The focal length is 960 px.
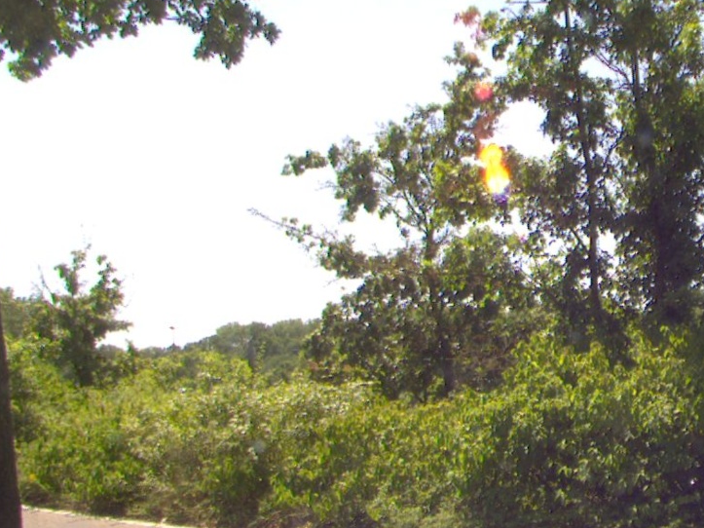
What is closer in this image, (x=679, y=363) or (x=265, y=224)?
(x=679, y=363)

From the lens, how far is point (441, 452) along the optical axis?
8.51 meters

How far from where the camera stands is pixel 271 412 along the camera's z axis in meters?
10.2

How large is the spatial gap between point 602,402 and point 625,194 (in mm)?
4555

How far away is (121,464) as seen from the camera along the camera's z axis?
10.5 metres

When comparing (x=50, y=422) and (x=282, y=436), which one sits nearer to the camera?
(x=282, y=436)

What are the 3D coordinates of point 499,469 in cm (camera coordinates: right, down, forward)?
(111, 149, 715)

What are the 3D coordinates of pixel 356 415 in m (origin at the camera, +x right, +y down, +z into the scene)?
(0.04, 1.27, 8.41)

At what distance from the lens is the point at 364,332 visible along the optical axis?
16734 millimetres

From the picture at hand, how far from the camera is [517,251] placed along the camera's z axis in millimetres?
10143

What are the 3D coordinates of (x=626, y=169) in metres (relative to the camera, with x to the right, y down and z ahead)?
(2.67, -0.91, 9.20)

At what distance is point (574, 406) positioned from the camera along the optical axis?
681 centimetres

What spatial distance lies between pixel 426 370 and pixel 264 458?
847cm

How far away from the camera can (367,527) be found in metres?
7.90

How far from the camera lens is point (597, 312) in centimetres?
913

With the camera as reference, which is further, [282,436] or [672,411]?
[282,436]

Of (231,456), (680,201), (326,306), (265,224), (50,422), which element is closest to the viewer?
(680,201)

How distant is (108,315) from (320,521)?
12.9 meters

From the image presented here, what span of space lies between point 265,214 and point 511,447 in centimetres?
1059

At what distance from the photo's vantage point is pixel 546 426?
707 centimetres

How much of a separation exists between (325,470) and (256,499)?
70cm

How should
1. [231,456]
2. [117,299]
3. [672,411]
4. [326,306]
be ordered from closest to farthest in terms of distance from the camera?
[672,411] → [231,456] → [326,306] → [117,299]

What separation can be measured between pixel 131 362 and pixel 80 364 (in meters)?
1.90
